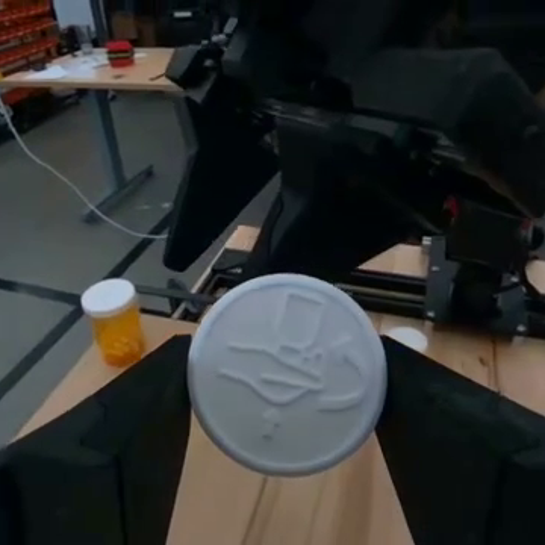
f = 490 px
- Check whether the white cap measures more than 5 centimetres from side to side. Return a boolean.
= false
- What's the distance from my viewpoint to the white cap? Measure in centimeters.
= 8.8
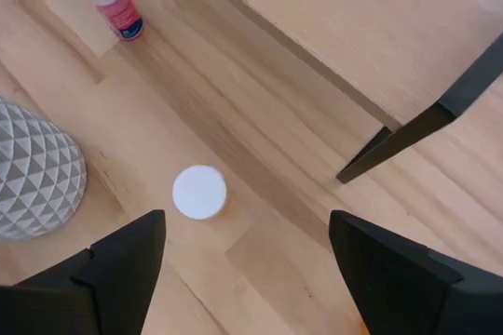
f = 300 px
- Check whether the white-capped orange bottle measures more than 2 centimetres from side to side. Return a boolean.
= true
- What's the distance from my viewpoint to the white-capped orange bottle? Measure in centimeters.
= 24.8
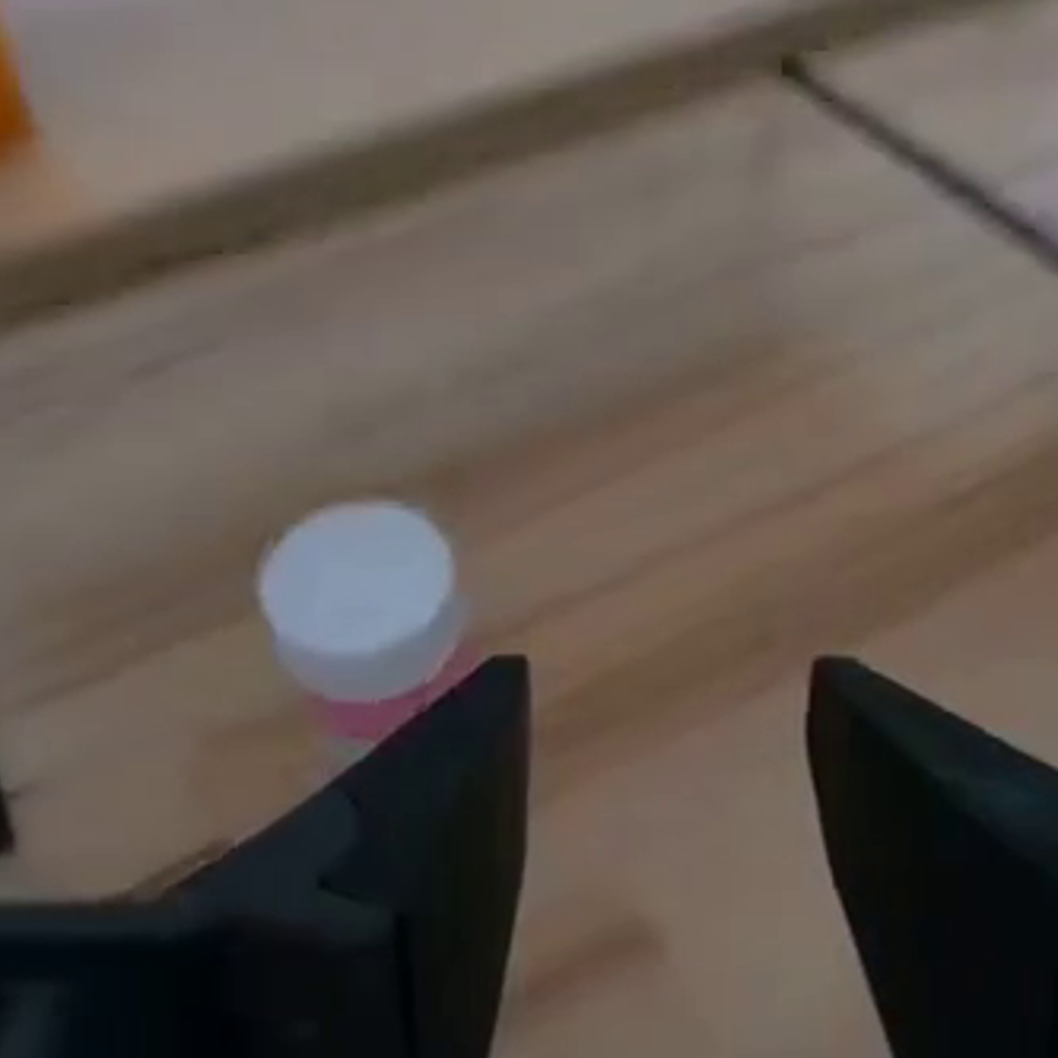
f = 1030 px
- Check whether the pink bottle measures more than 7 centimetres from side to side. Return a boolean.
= false
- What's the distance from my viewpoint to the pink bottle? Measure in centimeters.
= 19.9
